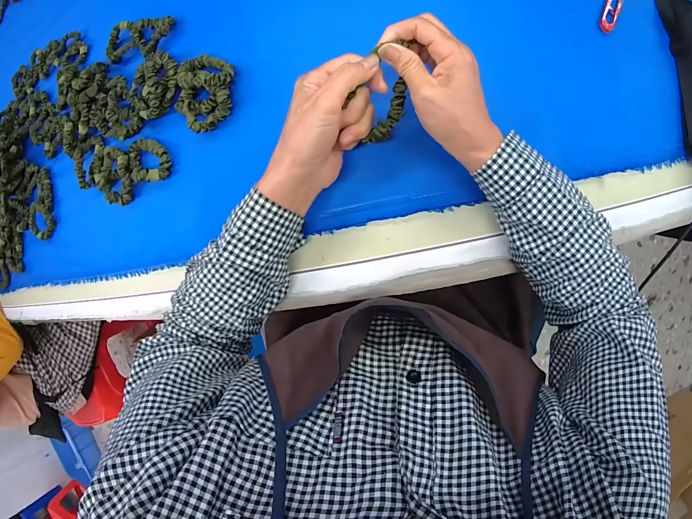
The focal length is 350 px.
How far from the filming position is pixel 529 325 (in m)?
0.457

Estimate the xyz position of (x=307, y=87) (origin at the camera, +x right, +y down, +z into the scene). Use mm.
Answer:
(-30, -134, 249)

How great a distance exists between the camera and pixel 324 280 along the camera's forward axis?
0.350 metres

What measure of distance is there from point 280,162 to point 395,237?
13.6 centimetres

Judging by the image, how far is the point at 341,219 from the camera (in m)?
0.339

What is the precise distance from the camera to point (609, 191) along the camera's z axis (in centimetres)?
28.5

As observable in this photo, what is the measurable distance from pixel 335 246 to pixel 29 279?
596 mm

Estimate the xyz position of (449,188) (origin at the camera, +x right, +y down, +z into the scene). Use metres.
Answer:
(0.100, -0.067, 0.323)

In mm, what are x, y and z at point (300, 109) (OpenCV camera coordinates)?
(-33, -109, 240)

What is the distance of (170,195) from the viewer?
38.6cm

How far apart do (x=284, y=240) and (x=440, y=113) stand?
6.45 inches

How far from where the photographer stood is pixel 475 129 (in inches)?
9.15

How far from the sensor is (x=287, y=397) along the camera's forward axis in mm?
226

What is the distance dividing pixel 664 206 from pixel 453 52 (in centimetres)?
29.9

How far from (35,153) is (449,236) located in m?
0.660

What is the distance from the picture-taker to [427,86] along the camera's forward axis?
8.84 inches

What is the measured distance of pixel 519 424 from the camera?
21.5 cm

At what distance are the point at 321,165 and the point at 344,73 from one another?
0.073 m
